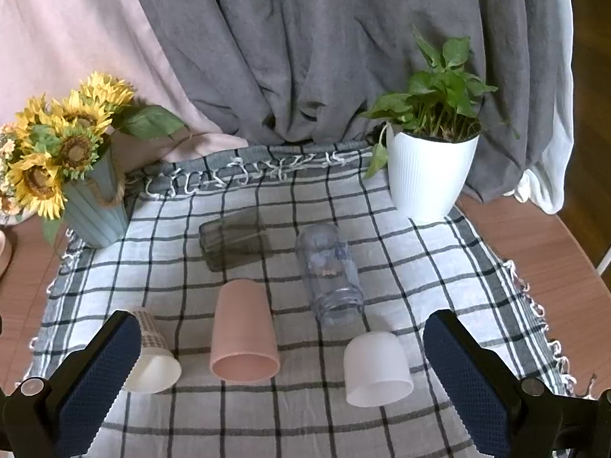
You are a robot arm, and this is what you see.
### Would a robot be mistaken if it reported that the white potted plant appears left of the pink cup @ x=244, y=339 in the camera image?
Yes

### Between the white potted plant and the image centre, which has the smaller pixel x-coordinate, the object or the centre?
The centre

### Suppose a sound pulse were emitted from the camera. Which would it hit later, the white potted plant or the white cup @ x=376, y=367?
The white potted plant

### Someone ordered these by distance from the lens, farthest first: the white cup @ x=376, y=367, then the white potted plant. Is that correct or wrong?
Wrong

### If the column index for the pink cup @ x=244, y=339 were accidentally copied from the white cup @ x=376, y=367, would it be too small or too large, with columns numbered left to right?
Too large

